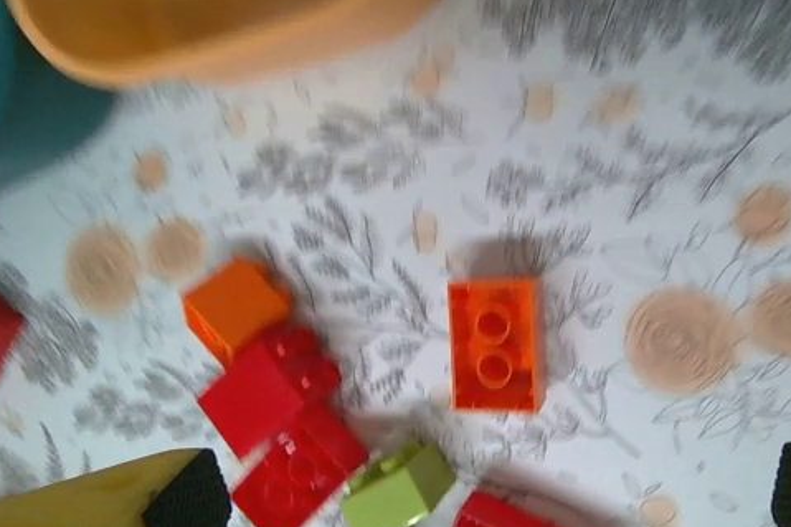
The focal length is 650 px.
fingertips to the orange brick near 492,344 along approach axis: 12.8 cm
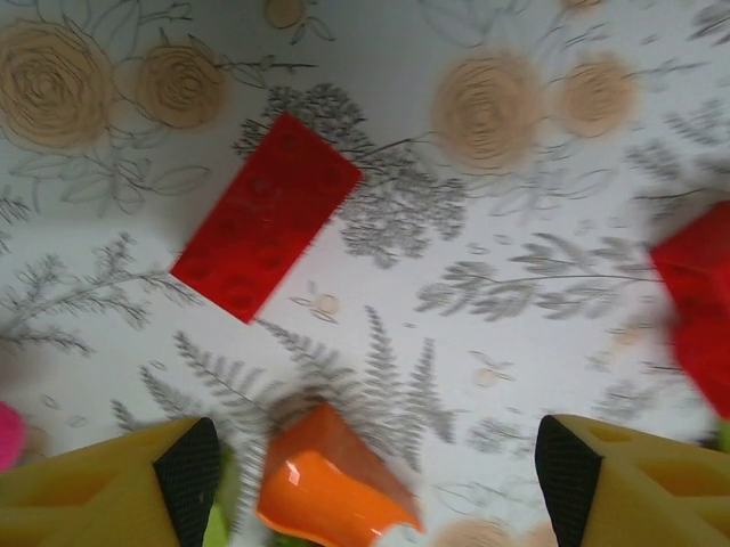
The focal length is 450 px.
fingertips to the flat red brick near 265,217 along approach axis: 6.5 cm
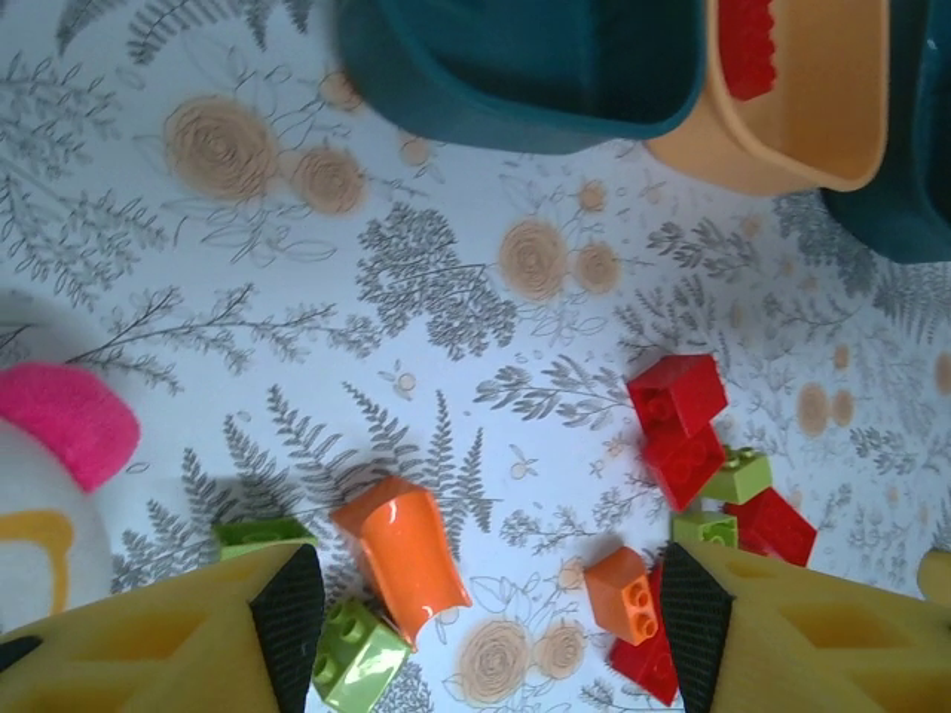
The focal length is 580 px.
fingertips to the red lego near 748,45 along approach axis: 32.9 cm
